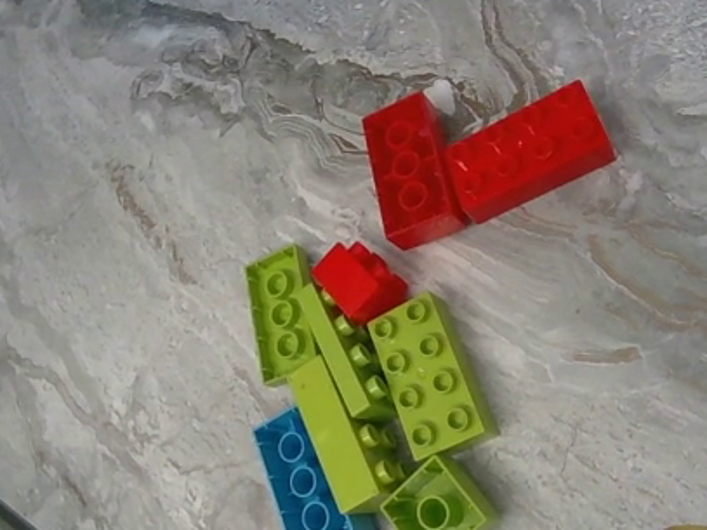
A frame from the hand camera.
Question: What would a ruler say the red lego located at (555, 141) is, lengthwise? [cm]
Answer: 6.2

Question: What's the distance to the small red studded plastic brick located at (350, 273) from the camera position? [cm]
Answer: 29.2

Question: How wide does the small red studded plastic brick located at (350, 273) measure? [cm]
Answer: 3.7

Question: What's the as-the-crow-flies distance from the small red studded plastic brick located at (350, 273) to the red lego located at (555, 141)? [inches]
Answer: 3.9

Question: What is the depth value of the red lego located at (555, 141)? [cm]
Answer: 27.2

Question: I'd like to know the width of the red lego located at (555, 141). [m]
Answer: 0.035

